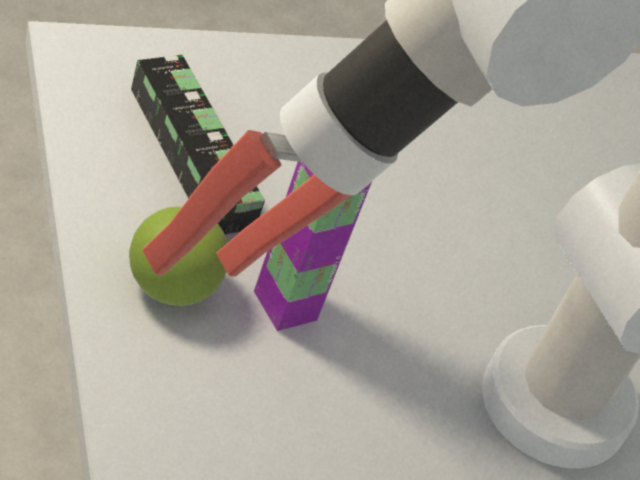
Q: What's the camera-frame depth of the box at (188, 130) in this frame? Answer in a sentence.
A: The depth at the box at (188, 130) is 136 cm.
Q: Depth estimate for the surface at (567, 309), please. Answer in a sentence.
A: The surface at (567, 309) has a depth from the camera of 120 cm.
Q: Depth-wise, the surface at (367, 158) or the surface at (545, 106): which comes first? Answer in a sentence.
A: Of the surface at (367, 158) and the surface at (545, 106), the camera is closer to the surface at (367, 158).
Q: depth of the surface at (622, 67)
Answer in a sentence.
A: The surface at (622, 67) lies at roughly 166 cm from the camera.
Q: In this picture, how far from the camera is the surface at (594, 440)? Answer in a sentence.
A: Seen from the camera, the surface at (594, 440) lies at a depth of 124 cm.
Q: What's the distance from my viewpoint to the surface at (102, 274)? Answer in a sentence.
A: The estimated depth of the surface at (102, 274) from the camera is 127 cm.
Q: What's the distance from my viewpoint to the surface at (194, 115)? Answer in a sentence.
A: The camera sees the surface at (194, 115) at a depth of 138 cm.
